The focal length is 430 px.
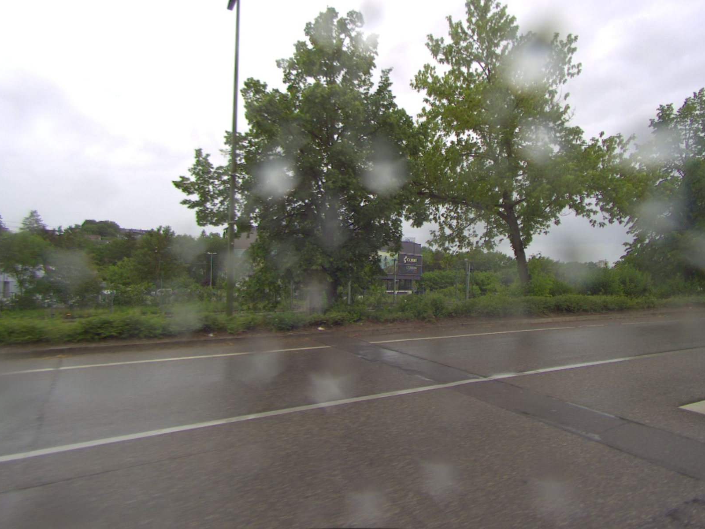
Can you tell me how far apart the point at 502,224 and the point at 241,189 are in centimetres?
946

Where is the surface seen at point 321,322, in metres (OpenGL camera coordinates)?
(-0.73, -1.33, -10.25)

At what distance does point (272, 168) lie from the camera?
35.0ft

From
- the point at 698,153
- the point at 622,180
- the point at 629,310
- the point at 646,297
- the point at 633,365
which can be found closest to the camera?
the point at 633,365

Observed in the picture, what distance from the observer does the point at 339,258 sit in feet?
37.8

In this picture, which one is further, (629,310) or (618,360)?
(629,310)

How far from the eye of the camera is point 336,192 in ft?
37.8

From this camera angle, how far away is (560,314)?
13.4 metres

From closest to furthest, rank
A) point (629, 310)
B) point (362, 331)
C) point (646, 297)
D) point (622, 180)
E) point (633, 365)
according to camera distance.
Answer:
point (633, 365) < point (362, 331) < point (622, 180) < point (629, 310) < point (646, 297)

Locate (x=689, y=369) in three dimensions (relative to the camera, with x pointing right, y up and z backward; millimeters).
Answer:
(5067, -1516, -6448)

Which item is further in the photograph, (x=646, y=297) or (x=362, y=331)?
(x=646, y=297)

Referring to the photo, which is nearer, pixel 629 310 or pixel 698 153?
pixel 629 310

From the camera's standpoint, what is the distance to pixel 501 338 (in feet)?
30.0

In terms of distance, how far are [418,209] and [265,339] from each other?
5995mm

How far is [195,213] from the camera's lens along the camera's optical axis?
11.8 meters

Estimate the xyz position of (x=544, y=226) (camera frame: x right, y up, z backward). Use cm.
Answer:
(797, 149, -1790)

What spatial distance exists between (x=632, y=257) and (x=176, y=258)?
55027mm

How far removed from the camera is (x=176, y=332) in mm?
8536

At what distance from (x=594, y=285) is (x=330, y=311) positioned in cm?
1154

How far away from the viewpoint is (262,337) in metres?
8.71

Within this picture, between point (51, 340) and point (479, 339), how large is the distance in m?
7.98

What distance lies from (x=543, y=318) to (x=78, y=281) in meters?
51.2

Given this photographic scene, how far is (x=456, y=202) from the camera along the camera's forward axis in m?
17.0
